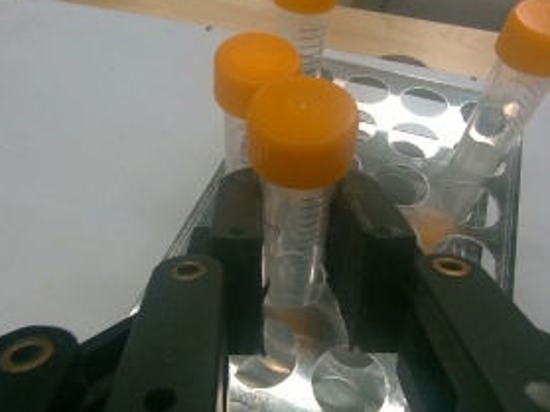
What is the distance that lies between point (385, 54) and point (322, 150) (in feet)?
1.05

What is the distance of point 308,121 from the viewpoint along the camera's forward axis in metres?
0.07

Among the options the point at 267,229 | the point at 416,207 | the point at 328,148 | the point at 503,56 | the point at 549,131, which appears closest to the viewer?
the point at 328,148

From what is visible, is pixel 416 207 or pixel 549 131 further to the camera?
pixel 549 131

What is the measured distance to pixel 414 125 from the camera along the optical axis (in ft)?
0.55

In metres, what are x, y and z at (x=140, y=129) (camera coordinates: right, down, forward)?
(-0.085, -0.049, 0.270)

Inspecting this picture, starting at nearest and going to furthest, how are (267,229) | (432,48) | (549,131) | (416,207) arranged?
(267,229) → (416,207) → (549,131) → (432,48)

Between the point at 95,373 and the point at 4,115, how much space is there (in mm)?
273

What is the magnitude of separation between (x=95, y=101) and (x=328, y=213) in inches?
9.70

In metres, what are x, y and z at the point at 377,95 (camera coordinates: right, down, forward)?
(0.042, -0.045, 0.177)

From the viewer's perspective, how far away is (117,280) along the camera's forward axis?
206mm

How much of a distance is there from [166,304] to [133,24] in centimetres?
33.7

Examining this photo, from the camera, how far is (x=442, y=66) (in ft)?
1.12

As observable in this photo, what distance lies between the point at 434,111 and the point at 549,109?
16.7cm

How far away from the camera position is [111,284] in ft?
0.67

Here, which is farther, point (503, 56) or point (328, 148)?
point (503, 56)

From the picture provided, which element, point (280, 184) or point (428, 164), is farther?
point (428, 164)

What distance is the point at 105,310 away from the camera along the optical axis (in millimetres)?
196

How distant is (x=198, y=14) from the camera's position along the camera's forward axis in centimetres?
38.7

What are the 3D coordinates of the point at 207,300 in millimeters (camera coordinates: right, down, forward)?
(-10, 14, 64)

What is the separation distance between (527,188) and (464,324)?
223 mm

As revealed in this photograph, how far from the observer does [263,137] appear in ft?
0.22

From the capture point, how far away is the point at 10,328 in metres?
0.19
